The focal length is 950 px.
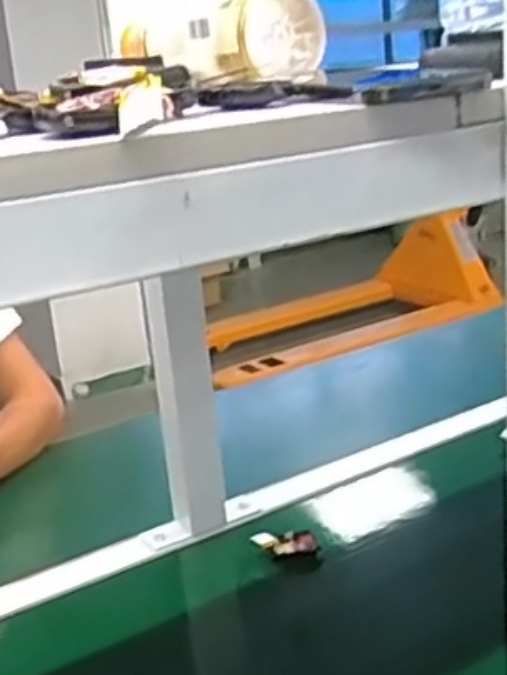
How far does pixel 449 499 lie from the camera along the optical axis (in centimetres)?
87.5

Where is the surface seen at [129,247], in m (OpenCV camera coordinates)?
(-0.049, -0.036, 0.378)

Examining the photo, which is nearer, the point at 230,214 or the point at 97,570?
the point at 230,214

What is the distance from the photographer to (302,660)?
0.91m

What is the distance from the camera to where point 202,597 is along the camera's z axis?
3.023 feet

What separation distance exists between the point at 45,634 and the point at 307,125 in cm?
63.5

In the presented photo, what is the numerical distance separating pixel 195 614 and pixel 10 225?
65.4 centimetres

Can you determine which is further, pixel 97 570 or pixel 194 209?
pixel 97 570

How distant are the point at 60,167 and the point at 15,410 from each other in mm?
774

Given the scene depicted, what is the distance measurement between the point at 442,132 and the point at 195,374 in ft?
1.46

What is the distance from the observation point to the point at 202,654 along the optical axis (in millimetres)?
930

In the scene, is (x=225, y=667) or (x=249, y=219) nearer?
(x=249, y=219)

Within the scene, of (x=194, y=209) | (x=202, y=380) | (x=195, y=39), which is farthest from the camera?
(x=202, y=380)

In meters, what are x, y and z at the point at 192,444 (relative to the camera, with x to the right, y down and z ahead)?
(-0.055, 0.098, 0.872)

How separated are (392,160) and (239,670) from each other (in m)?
0.63

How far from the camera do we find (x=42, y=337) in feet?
9.18

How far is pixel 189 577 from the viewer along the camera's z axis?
36.40 inches

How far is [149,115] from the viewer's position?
14.10 inches

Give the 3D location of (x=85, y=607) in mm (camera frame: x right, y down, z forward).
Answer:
(-158, 256, 906)

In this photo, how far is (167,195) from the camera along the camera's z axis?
1.251 ft

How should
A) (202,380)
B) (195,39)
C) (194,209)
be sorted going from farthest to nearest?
(202,380)
(195,39)
(194,209)

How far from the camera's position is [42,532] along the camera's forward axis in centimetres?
104.6

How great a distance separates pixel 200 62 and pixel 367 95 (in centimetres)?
24.3
